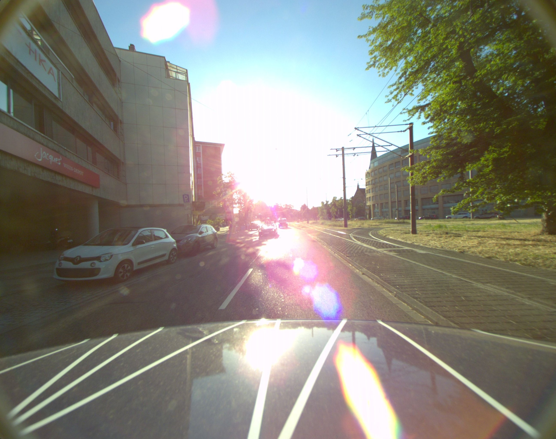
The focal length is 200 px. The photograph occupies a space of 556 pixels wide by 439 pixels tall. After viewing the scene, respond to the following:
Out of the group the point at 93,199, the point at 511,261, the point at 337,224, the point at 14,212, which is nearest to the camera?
the point at 511,261

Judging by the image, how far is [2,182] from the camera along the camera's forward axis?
7.94m

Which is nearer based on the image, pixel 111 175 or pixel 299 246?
pixel 299 246

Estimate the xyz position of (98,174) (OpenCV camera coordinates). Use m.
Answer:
(-12.46, -3.29, 13.50)

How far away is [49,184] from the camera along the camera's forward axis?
8823 mm

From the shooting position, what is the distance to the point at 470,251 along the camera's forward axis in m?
7.12

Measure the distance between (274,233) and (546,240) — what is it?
16.5m

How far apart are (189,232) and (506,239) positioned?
1518 cm

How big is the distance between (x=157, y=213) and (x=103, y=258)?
15826 mm

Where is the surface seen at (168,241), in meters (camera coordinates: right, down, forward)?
(-4.55, 0.80, 8.02)

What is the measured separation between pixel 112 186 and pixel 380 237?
21.0m

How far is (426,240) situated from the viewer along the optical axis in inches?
392

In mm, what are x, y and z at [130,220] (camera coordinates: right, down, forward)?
(-14099, -127, 18558)

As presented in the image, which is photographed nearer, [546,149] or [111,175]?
[546,149]

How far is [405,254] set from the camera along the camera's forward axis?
7.75 metres

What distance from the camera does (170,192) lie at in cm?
1974

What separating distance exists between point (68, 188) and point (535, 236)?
21.6m

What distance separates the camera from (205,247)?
11003 mm

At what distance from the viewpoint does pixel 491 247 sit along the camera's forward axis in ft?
23.7

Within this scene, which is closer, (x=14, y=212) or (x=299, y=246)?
(x=299, y=246)

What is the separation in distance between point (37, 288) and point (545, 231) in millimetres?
17405

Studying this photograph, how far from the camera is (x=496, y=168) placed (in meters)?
7.34

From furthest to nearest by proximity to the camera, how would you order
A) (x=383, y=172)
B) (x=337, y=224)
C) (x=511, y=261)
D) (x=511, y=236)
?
(x=383, y=172) → (x=337, y=224) → (x=511, y=236) → (x=511, y=261)
